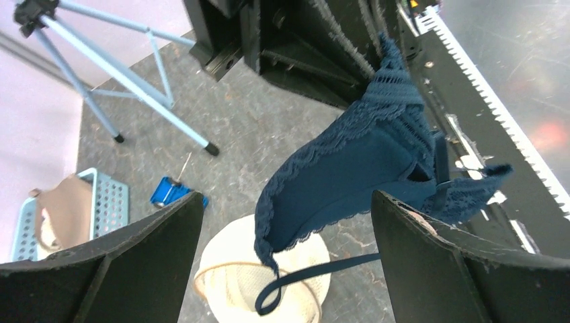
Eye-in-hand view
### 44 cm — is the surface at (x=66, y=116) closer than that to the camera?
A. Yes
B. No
B

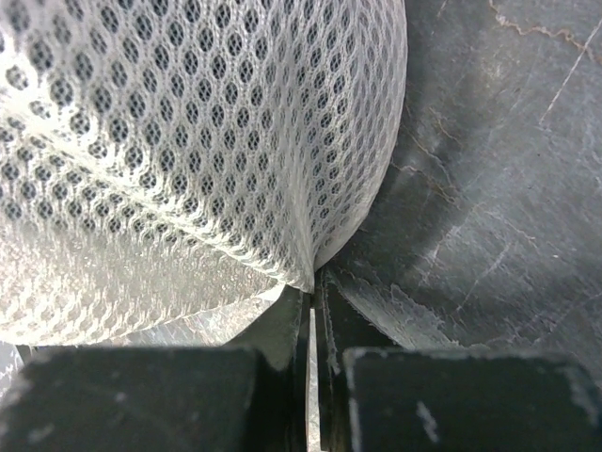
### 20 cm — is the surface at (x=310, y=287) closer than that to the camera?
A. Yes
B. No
A

